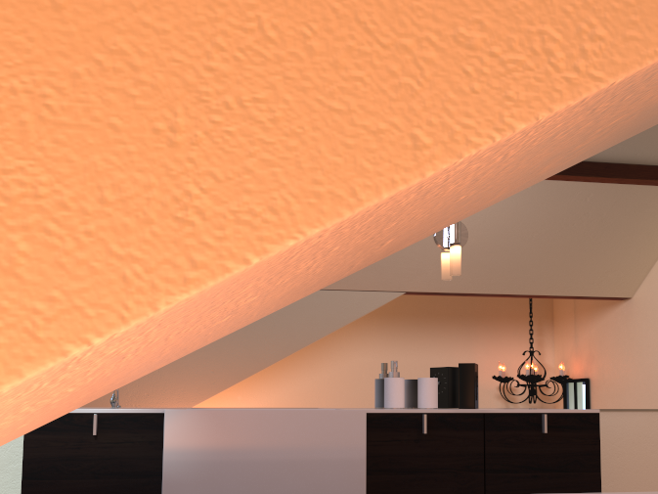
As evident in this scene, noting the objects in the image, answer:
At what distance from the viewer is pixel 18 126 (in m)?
0.32

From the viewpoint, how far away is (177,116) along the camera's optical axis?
33 centimetres

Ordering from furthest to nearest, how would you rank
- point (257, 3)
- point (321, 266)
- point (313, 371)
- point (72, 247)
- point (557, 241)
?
1. point (557, 241)
2. point (313, 371)
3. point (321, 266)
4. point (257, 3)
5. point (72, 247)

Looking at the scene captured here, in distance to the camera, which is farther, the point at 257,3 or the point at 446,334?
the point at 446,334

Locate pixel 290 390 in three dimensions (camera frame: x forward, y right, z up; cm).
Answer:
(312, -14, -52)

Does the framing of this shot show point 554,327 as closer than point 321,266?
No

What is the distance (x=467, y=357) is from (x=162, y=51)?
9.82ft

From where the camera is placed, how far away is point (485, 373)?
3.22 metres

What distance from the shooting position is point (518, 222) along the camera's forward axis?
336 cm

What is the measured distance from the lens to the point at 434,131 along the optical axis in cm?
34

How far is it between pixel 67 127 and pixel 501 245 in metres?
3.10

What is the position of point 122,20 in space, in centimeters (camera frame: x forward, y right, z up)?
(33, -7, 8)

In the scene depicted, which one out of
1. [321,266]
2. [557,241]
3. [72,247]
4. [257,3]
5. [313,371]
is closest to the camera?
[72,247]

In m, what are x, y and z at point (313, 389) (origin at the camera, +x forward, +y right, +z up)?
(3.13, -0.06, -0.52)

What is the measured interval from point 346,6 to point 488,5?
57 millimetres

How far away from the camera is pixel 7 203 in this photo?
0.31 m

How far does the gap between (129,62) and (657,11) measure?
0.21 m

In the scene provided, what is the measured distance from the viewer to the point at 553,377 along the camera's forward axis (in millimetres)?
3253

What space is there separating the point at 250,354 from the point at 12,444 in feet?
2.82

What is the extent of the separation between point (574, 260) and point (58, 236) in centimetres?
322

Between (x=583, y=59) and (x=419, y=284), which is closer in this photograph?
(x=583, y=59)

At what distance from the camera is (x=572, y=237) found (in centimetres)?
337

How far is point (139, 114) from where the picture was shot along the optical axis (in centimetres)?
32
